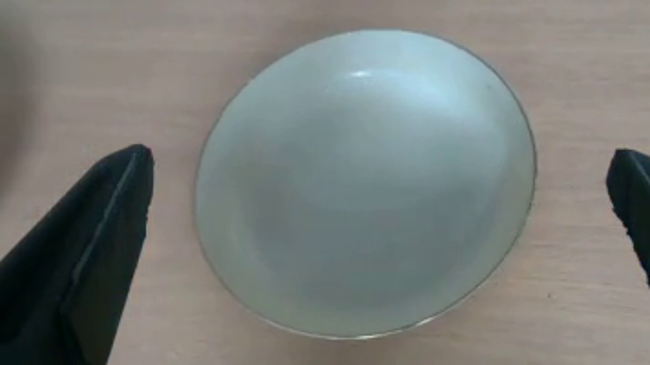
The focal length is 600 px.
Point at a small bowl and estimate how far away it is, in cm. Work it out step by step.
Pixel: (369, 168)
Edges: (243, 303), (485, 62)
Size in the image = √((485 - 243)² + (303 - 62)²) = 342 px
Real size ≈ 15.0 cm
Distance from the camera = focal length × real size / size in the image = 600 × 15.0 / 342 = 26.3 cm
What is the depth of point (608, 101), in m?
0.278
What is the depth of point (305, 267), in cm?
26.2
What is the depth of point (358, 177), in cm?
28.3
